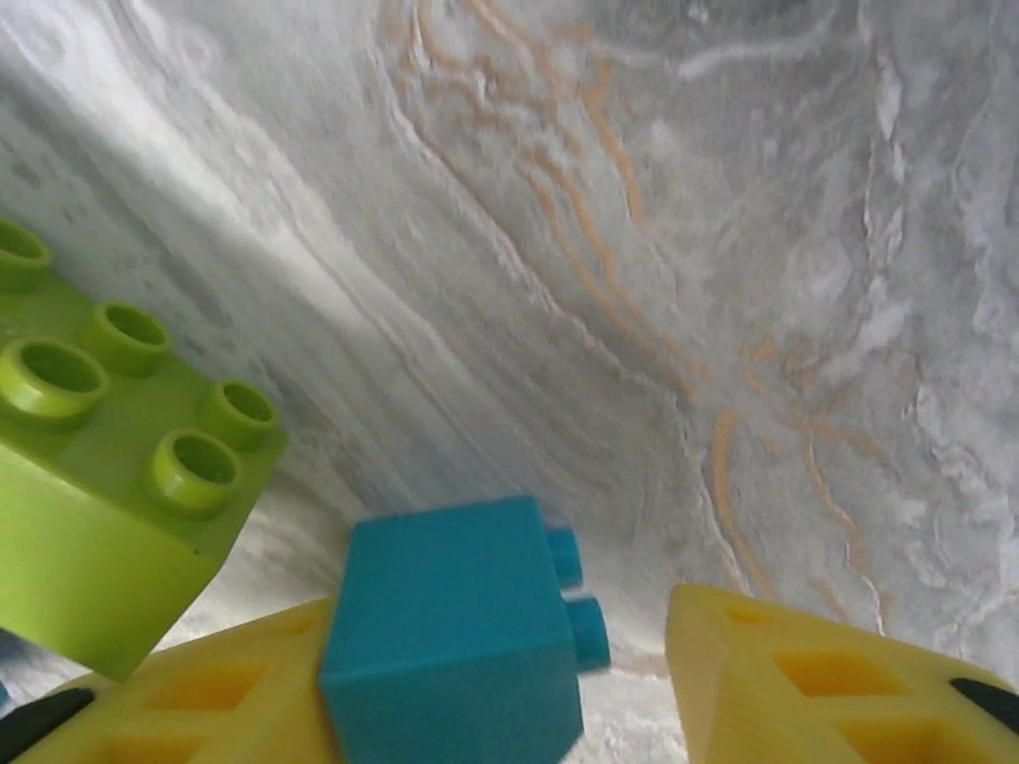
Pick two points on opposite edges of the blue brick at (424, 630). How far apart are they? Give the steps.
True size ≈ 2.9 cm
Edges: (330, 630), (573, 630)
Size in the image = 573 - 330 = 243 px
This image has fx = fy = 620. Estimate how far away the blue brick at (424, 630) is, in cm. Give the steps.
Depth = focal length · true size / size in the image = 620 · 2.9 / 243 = 7.4 cm
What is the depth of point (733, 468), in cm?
10.1
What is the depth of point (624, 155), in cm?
8.2
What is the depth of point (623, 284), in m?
0.088
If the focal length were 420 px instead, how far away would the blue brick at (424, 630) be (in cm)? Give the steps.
Depth = focal length · true size / size in the image = 420 · 2.9 / 243 = 5.0 cm
